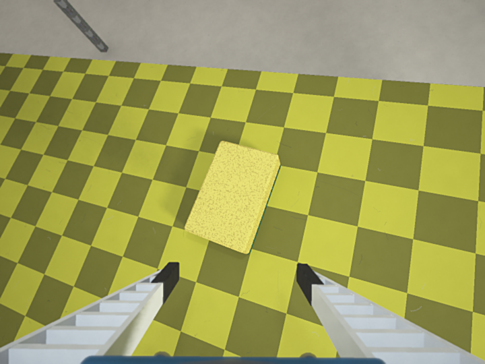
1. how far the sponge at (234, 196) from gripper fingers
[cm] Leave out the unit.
10.8
